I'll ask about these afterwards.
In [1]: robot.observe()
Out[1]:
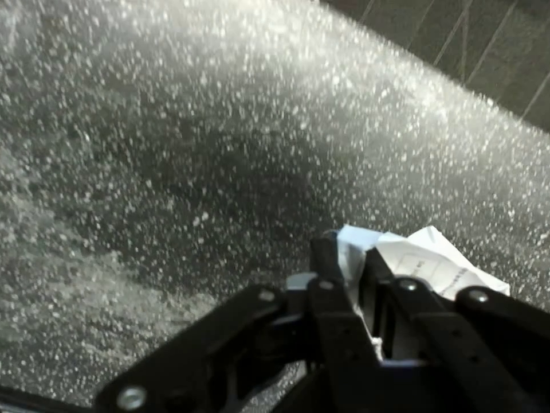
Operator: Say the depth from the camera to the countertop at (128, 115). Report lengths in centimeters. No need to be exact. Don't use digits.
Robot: twenty-four centimetres
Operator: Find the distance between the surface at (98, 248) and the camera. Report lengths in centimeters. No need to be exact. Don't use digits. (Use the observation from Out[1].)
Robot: twenty-seven centimetres
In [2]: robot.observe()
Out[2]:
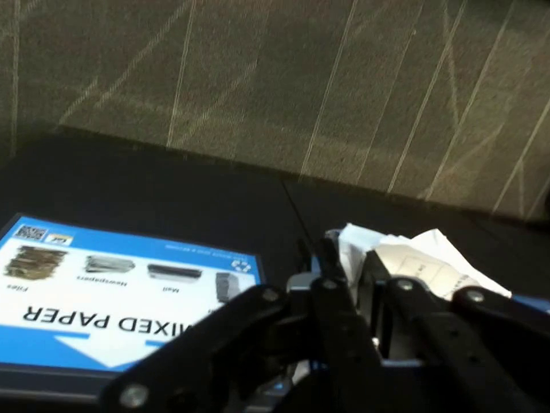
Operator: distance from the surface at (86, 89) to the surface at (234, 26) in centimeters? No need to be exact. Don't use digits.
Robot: thirty-two centimetres
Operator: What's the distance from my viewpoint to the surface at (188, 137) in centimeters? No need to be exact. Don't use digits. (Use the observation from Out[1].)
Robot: twenty-five centimetres
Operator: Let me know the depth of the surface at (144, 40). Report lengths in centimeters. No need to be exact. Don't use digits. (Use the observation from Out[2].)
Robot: eighty centimetres
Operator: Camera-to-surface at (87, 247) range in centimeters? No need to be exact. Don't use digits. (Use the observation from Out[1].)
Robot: twenty-seven centimetres
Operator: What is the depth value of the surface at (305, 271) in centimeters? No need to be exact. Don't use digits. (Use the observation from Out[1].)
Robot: twenty-nine centimetres
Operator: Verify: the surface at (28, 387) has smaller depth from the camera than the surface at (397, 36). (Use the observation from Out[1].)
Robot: yes
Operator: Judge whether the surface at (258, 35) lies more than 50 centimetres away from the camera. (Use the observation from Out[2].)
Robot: yes
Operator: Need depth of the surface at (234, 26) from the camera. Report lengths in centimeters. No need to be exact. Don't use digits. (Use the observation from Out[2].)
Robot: eighty-two centimetres
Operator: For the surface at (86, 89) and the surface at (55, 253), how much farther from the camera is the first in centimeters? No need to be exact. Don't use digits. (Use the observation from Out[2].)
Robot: forty centimetres
